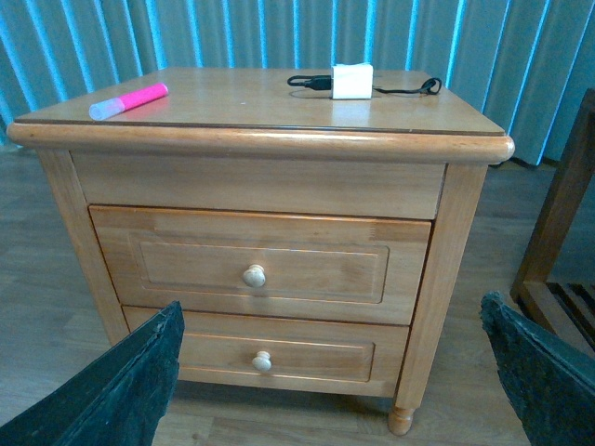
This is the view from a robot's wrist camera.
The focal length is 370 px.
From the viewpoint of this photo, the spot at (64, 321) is 31.9 inches away.
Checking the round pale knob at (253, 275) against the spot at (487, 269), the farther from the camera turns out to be the spot at (487, 269).
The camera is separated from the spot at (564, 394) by 2.9 inches.
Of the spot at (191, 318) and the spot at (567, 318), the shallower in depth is the spot at (191, 318).
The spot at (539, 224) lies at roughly 32.6 inches from the camera.
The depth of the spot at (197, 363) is 21.1 inches.
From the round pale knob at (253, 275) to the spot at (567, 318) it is 28.8 inches.
